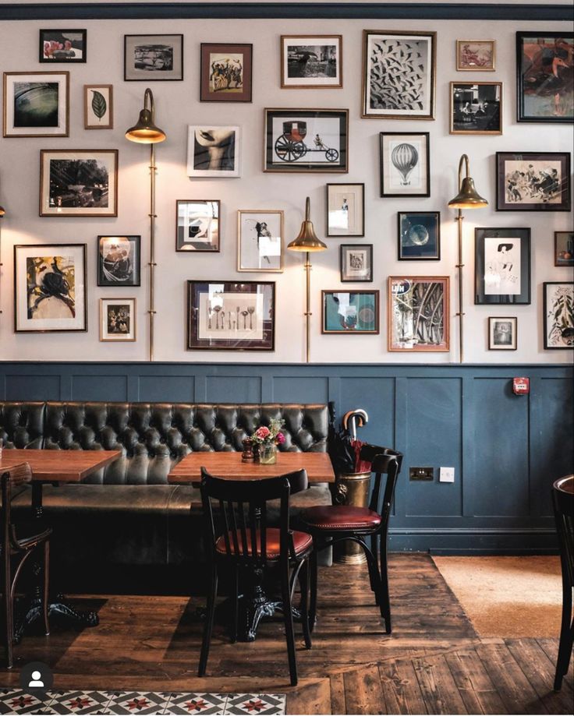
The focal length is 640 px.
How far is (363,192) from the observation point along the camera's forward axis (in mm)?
5250

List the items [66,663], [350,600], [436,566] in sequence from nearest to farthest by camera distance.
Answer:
1. [66,663]
2. [350,600]
3. [436,566]

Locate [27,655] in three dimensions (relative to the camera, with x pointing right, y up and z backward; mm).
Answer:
(-1321, -1517, -3248)

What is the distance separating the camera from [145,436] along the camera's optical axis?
496 cm

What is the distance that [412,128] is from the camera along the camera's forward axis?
5.26m

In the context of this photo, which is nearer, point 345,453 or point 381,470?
point 381,470

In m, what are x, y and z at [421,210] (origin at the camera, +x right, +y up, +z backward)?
(1.11, 1.21, -5.24)

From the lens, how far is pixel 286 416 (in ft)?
16.3

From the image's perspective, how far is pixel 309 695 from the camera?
2.85 metres

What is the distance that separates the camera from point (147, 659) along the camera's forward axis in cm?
321

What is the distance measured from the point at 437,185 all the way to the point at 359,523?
9.80 feet

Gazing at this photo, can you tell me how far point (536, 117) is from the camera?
526cm

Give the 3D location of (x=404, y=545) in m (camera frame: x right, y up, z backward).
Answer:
(0.94, -1.51, -5.13)

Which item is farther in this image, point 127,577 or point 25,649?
point 127,577

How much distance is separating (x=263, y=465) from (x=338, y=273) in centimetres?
207

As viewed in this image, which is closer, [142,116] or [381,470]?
[381,470]

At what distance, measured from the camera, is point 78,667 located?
313 centimetres

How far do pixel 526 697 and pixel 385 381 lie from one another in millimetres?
2731

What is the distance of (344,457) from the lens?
4.88 meters

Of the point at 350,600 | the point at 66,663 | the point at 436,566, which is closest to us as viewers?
the point at 66,663

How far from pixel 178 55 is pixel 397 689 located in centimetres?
485

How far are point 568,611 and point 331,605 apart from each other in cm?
147

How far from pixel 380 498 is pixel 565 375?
1.81m
